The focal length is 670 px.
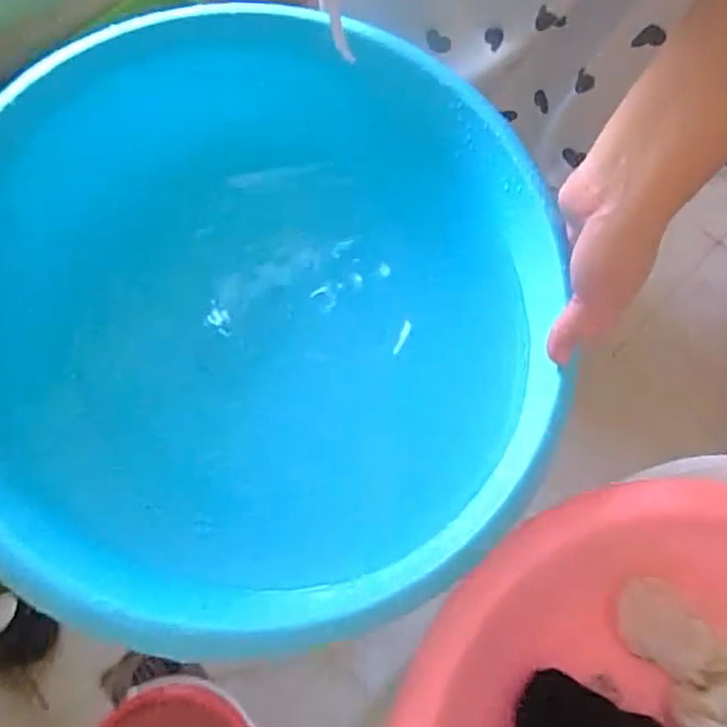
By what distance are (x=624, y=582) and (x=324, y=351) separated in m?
0.287

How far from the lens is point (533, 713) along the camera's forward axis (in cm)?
49.9

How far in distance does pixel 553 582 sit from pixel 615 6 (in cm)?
45.6

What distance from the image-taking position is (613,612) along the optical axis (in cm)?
52.8

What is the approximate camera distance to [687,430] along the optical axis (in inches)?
44.20

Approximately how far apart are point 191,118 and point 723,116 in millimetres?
372

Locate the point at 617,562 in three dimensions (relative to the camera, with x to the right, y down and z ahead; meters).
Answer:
(0.196, 0.151, 0.528)

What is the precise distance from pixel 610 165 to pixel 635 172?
13 millimetres

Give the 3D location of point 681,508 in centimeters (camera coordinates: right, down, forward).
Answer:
(23.0, 10.3, 48.8)

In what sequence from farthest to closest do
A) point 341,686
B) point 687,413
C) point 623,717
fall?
point 687,413 > point 341,686 > point 623,717

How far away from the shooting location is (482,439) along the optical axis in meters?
0.455

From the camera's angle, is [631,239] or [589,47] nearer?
[631,239]

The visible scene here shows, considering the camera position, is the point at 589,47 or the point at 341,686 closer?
the point at 589,47

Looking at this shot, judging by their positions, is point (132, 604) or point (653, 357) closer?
point (132, 604)

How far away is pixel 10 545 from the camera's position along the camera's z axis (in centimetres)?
37.6

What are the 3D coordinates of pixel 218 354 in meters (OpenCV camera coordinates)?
(-0.104, -0.009, 0.495)

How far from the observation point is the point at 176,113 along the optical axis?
0.504 metres

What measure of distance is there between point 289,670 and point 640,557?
626mm

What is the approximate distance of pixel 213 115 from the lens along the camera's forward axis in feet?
1.675

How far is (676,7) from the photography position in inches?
17.49

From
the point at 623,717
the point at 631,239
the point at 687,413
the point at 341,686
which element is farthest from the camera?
the point at 687,413

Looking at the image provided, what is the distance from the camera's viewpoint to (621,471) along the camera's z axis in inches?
44.92

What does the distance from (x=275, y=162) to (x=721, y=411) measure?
0.919 m
